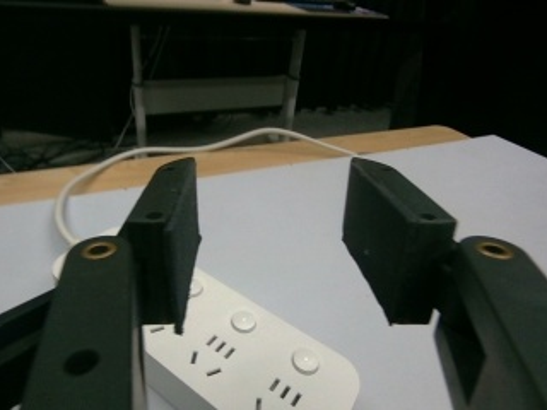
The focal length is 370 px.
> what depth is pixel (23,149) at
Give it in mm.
About 1833 mm.
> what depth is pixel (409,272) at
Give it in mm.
About 85 mm.
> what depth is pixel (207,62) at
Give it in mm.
About 2030 mm.
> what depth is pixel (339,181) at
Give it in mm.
About 445 mm.
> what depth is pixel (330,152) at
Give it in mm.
About 551 mm.
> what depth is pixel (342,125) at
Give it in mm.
About 2591 mm.
